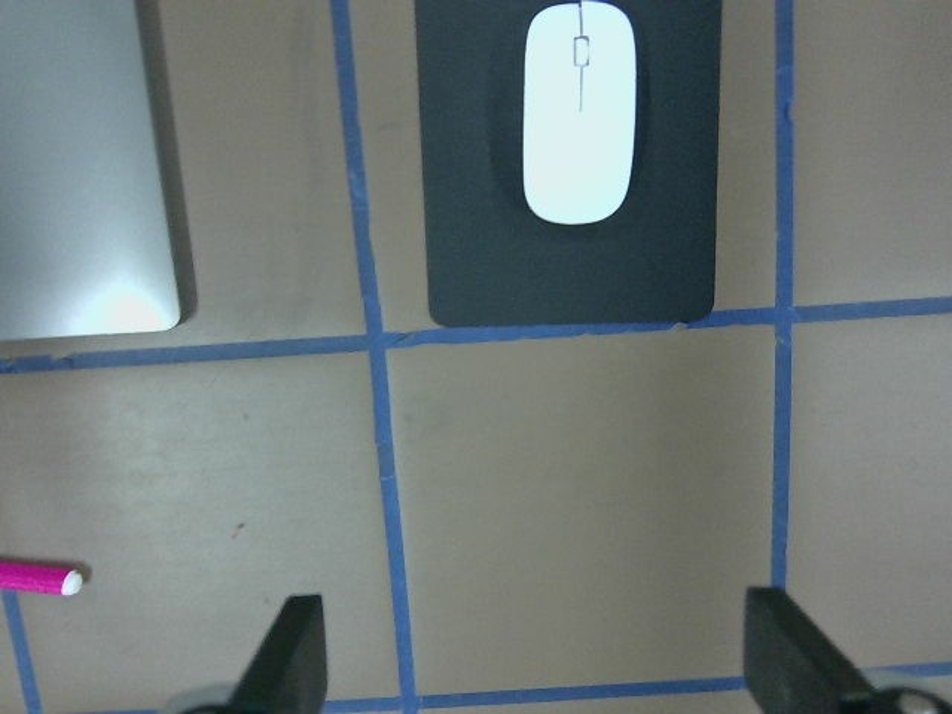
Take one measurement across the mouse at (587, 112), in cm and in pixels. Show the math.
Physical size ≈ 5.9 cm
Opposite edges: (524, 112), (635, 112)
Size in pixels = 635 - 524 = 111 px
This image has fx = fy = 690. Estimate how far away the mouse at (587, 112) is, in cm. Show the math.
Depth = focal length · physical size / size in pixels = 690 · 5.9 / 111 = 36.7 cm
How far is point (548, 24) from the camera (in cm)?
35.8
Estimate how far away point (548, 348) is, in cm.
40.7
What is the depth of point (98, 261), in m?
0.391
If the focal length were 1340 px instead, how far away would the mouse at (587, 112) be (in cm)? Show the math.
Depth = focal length · physical size / size in pixels = 1340 · 5.9 / 111 = 71.2 cm
